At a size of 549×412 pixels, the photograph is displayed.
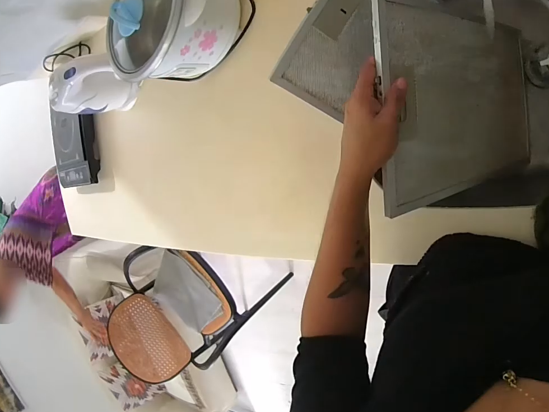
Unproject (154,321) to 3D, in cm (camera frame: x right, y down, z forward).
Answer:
(-60.8, 53.3, 153.0)

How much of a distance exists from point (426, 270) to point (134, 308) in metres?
1.448

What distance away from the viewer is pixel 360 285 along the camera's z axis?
381mm

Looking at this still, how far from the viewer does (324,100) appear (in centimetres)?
44.1

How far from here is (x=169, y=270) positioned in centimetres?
149.9

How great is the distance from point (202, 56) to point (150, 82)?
0.259 meters

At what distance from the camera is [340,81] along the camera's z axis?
0.435m

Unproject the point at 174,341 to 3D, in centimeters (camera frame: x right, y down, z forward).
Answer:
(-51.6, 62.5, 151.9)

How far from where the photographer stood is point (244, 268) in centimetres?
183.3

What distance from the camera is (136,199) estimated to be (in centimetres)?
85.5

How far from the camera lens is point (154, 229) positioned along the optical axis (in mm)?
859

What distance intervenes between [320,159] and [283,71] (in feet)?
0.591

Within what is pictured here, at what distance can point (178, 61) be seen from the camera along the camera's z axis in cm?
47.7

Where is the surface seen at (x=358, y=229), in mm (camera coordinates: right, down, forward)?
(87, 25, 353)

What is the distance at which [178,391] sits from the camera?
2.025 m

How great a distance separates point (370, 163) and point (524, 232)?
0.858 feet
